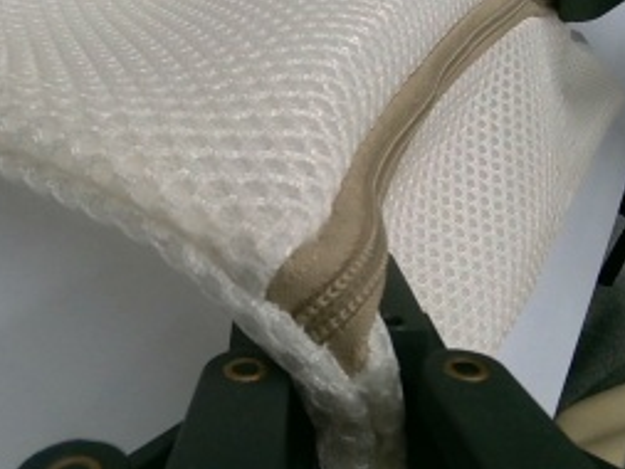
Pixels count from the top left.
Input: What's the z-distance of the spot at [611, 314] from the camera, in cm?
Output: 27.4 centimetres
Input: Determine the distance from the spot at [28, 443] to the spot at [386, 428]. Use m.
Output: 0.061 metres
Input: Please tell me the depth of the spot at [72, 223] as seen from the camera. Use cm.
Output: 11.2 centimetres
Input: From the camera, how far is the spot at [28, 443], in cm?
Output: 8.7 centimetres
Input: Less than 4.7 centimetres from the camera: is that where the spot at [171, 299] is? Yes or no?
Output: no
